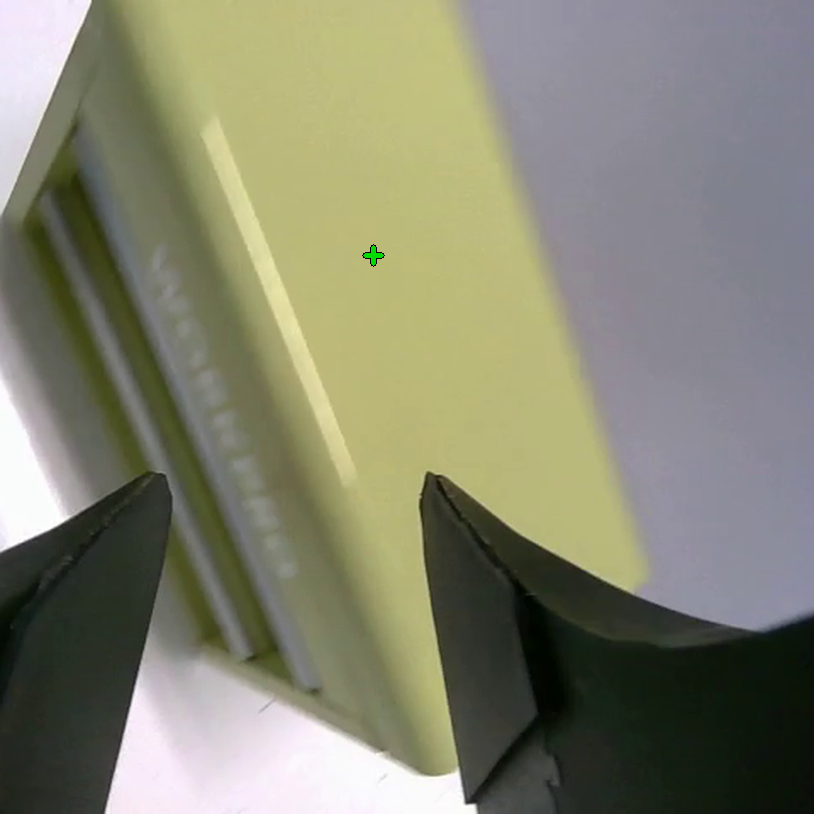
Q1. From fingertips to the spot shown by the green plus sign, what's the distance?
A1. 10.9 cm

